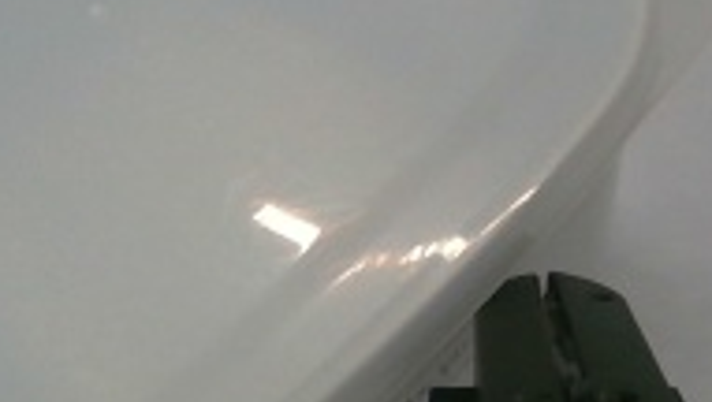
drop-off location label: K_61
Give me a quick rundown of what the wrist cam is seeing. A large, glossy white object with a raised, rounded edge fills most of the view, with bright light reflections on it. A dark two-fingered gripper pokes in at the bottom right, and a plain pale surface shows along the right side. The image is a bit blurry.
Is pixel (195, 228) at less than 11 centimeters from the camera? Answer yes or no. No
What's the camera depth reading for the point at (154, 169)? ~19.4 centimeters
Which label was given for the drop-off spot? K_61
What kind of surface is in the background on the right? It's a plain, pale whitish-grey surface with no visible pattern.
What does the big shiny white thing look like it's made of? It looks like smooth, glossy plastic or glazed ceramic, but I can't tell which.
